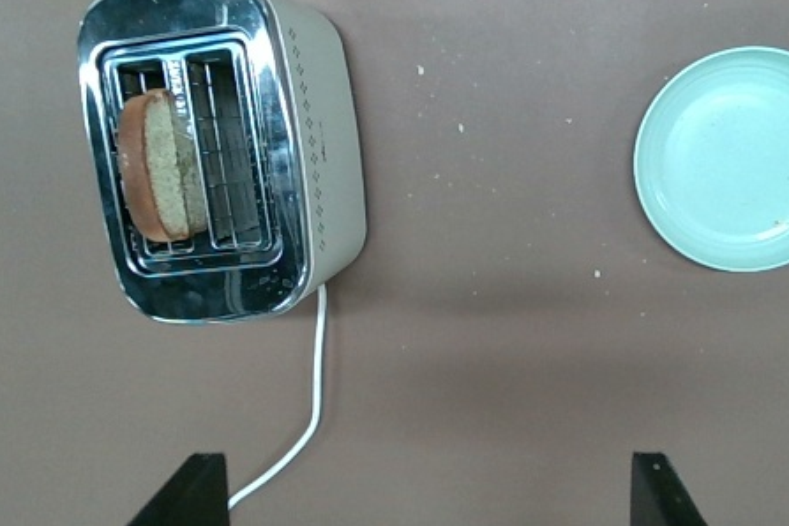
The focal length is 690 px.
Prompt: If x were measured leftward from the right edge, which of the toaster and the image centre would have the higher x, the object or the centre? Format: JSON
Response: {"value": "the object"}

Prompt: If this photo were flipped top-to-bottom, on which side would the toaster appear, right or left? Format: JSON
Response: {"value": "left"}

